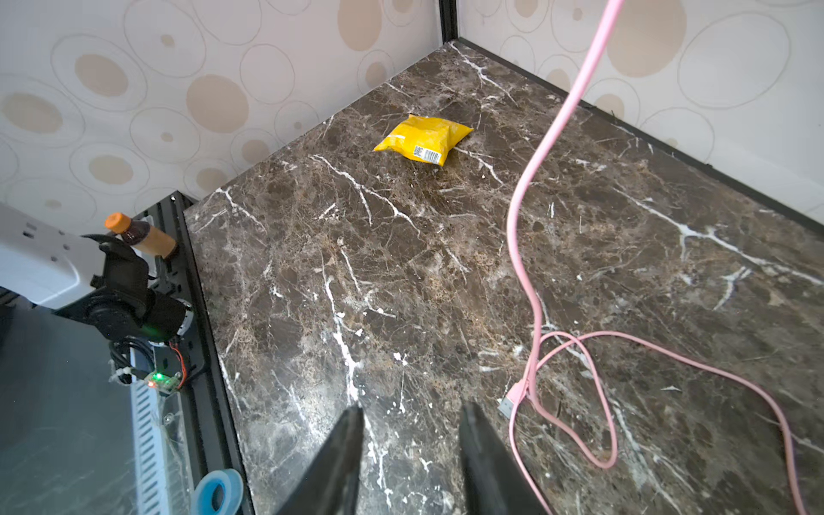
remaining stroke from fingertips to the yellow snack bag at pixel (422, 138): 43.3 cm
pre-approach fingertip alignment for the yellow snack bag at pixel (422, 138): right by 2.2 cm and up by 3.5 cm
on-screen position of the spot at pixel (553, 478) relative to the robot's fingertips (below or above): below
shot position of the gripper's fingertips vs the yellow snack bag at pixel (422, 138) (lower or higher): lower
